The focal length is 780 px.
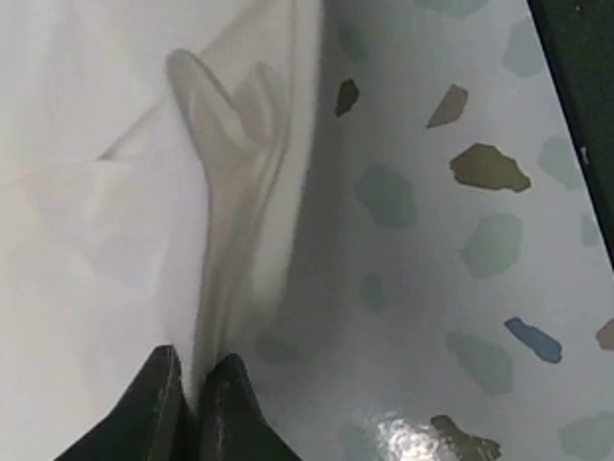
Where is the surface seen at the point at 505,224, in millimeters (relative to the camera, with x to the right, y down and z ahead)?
(52, -2, 209)

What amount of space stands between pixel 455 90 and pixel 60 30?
4.74 inches

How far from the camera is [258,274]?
0.144 m

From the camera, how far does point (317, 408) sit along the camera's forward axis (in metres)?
0.225

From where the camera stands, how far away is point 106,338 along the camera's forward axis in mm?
238

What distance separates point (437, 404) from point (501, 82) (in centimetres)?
8.8

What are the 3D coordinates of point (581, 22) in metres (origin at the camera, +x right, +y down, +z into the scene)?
(0.069, -0.052, 0.202)

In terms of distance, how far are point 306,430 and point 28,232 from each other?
0.356 feet

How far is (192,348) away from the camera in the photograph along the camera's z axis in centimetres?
13.0

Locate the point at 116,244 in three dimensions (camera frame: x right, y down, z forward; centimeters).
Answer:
(-5.8, 0.4, 23.3)

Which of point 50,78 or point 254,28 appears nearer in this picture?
point 254,28

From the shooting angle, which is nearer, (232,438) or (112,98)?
(232,438)

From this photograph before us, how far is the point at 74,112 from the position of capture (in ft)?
0.771

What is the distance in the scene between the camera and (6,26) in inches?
9.65

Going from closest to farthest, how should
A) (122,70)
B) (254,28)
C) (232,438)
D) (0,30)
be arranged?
(232,438) → (254,28) → (122,70) → (0,30)

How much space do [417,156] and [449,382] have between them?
6.2 cm

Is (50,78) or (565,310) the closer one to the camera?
(565,310)

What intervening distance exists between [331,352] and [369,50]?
85 mm

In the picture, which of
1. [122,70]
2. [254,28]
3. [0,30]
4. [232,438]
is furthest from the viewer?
[0,30]

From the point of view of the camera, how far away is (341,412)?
22.3 cm

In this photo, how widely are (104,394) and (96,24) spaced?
0.373 ft

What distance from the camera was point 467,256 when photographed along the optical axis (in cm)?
21.2

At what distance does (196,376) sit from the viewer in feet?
0.411
